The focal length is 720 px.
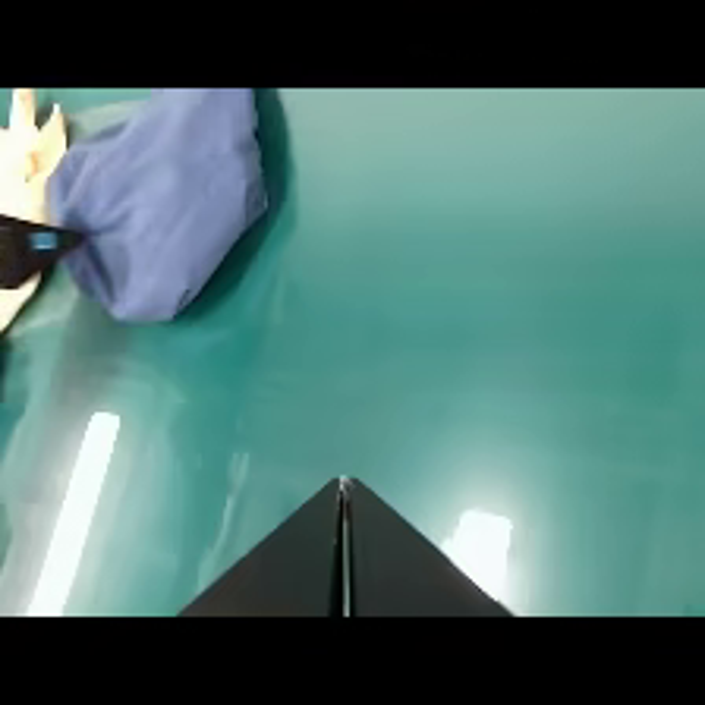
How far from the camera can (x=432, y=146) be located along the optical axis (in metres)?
0.53

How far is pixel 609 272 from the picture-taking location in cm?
43.3

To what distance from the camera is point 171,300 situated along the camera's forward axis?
54.4 cm

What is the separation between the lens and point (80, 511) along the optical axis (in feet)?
2.04

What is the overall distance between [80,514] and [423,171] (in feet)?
1.30

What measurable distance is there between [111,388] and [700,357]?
46.1cm

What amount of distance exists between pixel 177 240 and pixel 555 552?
338 millimetres

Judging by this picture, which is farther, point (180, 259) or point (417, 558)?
point (180, 259)

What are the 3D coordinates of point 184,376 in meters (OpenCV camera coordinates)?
(-0.102, -0.013, 0.600)

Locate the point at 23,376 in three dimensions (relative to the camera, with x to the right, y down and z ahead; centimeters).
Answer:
(-28.1, -1.5, 71.7)

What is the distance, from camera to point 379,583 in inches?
4.65

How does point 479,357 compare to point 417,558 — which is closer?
point 417,558

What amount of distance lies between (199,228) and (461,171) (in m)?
0.19

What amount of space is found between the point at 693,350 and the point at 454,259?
0.525ft

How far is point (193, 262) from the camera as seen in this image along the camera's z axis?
53.9 cm

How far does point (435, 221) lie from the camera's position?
507mm

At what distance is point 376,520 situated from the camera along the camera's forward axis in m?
0.14

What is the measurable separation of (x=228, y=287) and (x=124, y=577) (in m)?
0.25

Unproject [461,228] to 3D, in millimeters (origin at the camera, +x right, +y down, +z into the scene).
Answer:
(106, -112, 495)

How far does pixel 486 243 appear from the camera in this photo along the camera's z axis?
0.48 meters

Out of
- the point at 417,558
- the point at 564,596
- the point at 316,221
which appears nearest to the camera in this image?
the point at 417,558

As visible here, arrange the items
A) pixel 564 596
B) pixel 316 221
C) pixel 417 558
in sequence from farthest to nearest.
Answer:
1. pixel 316 221
2. pixel 564 596
3. pixel 417 558
